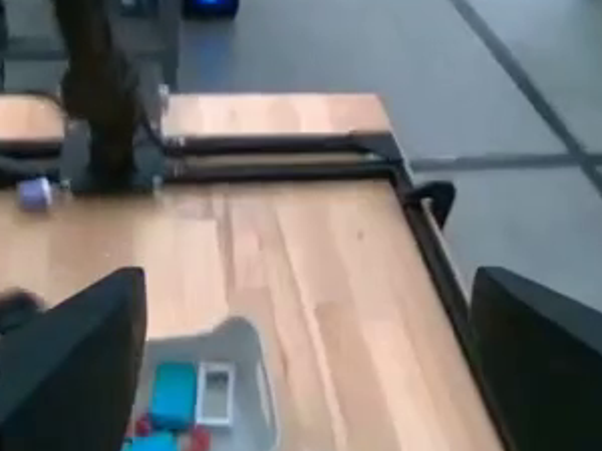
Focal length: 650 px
Operator: What depth would a depth sensor at the camera report for the spot at (x=257, y=57)?
Robot: around 2.52 m
Operator: Along the viewing direction, how far away is the spot at (x=506, y=11)?
Robot: around 3.10 m
Operator: Let me know the depth of the spot at (x=89, y=431).
Robot: around 0.08 m
Operator: Tell me how far it is between the spot at (x=281, y=89) and the spot at (x=187, y=401).
Robot: around 1.93 m
